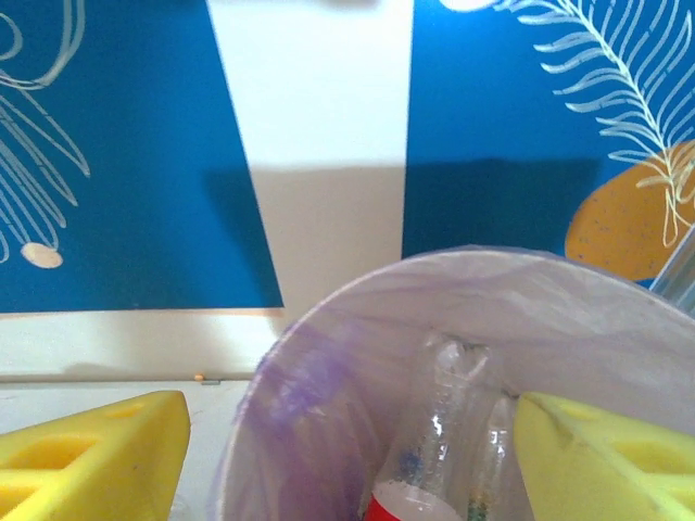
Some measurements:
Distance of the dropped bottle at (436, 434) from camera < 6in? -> no
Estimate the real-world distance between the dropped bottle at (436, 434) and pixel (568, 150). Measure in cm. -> 23.2cm
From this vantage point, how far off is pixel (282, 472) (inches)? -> 8.8in
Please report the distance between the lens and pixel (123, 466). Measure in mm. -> 69mm
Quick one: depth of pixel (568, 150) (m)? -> 0.317m
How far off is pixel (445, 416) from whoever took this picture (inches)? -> 12.1in
